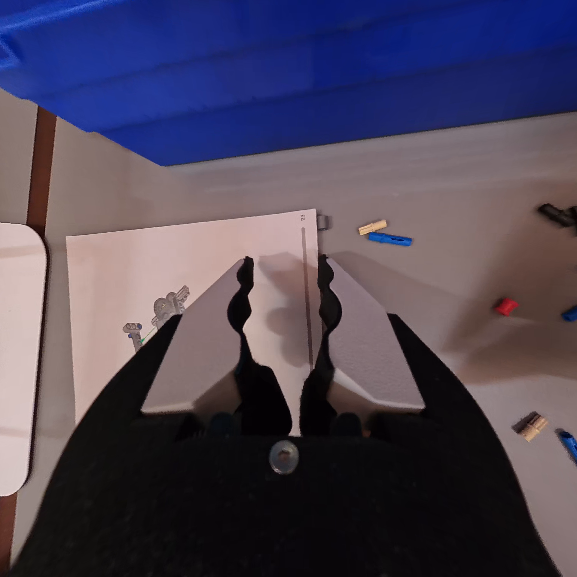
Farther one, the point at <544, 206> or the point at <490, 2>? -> point at <544, 206>
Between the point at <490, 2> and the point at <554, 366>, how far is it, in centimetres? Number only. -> 16.4
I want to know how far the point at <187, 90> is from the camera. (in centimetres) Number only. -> 10.1
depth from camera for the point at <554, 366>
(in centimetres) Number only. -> 13.2
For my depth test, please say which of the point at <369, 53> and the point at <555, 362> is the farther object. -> point at <555, 362>
